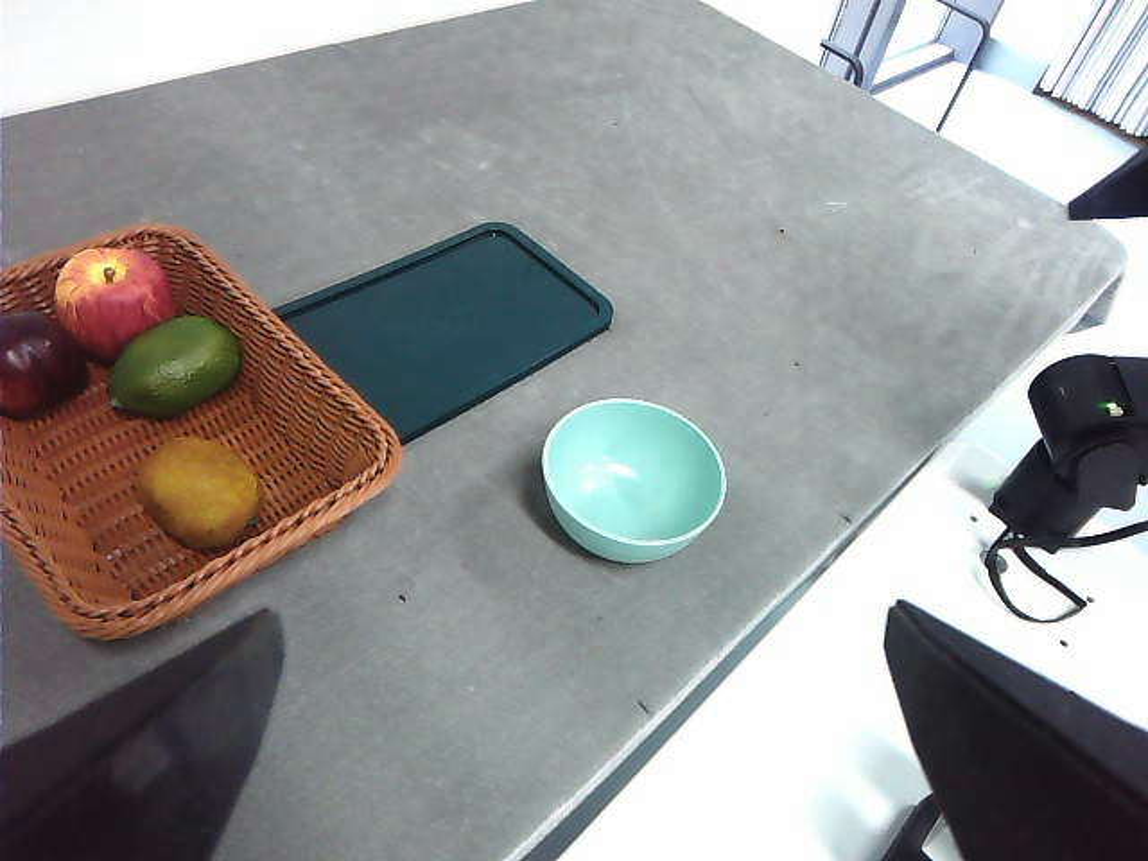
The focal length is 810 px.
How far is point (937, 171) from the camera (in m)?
0.977
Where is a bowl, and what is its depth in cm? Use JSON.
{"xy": [634, 478], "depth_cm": 57.5}
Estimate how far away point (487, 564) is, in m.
0.523
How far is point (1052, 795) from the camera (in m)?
0.084
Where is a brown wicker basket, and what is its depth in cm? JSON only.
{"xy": [269, 449], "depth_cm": 54.3}
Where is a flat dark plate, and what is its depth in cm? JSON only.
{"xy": [449, 323], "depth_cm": 66.2}
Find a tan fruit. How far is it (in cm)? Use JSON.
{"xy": [198, 490], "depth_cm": 45.9}
